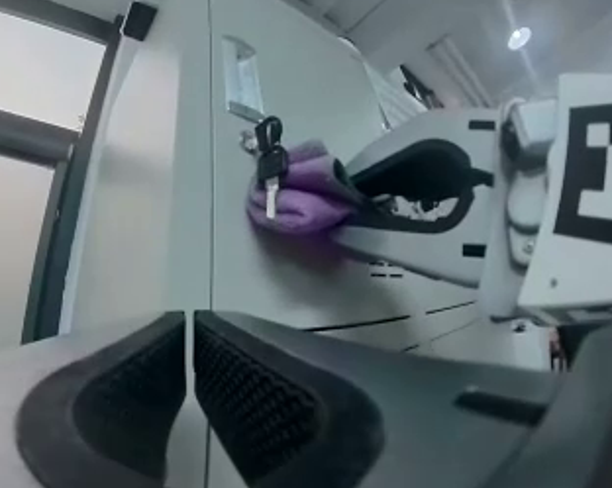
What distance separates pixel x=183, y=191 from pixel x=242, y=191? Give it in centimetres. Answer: 4.8 centimetres
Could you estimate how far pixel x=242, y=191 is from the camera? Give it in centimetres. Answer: 20.6 centimetres
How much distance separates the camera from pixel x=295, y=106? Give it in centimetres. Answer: 28.7 centimetres
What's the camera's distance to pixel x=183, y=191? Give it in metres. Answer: 0.170 metres
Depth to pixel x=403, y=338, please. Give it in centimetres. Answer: 32.6 centimetres
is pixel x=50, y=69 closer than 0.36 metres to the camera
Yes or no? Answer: no
